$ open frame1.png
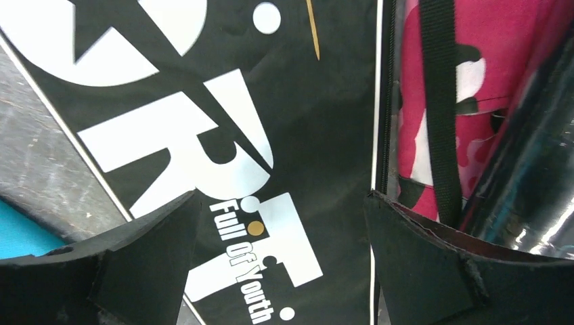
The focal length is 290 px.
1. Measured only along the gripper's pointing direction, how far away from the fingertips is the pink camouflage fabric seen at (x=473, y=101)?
3 in
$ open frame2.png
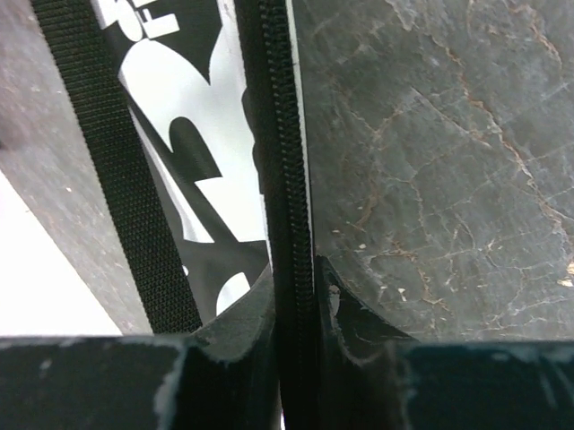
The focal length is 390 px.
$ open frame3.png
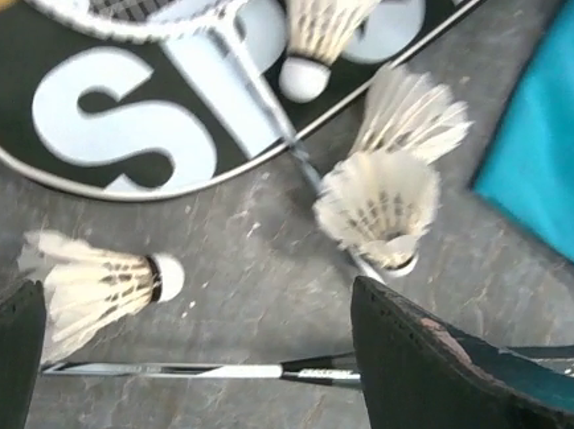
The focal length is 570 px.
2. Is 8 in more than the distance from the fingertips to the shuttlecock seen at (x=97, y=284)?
Yep
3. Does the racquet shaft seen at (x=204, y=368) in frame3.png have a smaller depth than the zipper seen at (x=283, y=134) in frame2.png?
Nope
